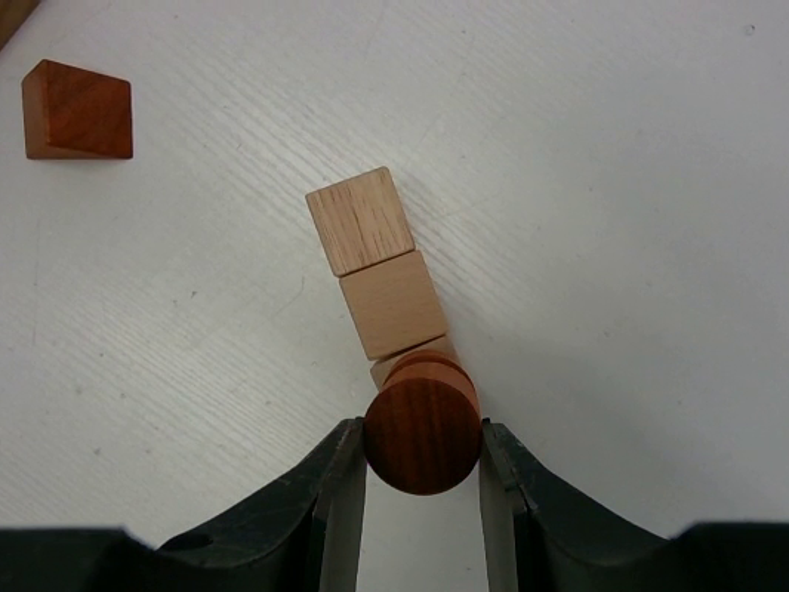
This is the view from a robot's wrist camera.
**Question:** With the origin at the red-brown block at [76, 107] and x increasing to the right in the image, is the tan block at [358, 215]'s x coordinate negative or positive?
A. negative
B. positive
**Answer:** B

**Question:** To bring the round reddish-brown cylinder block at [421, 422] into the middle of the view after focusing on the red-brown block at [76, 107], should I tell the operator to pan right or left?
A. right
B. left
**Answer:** A

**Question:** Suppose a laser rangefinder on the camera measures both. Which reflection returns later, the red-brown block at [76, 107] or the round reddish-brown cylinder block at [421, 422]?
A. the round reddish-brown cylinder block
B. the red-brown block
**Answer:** B

